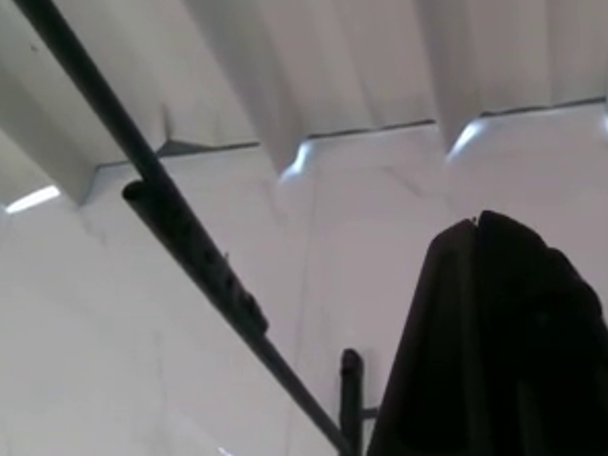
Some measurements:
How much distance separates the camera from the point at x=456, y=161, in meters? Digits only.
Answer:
1.49
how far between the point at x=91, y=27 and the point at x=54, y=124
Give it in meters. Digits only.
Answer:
0.33
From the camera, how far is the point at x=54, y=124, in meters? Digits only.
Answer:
1.71
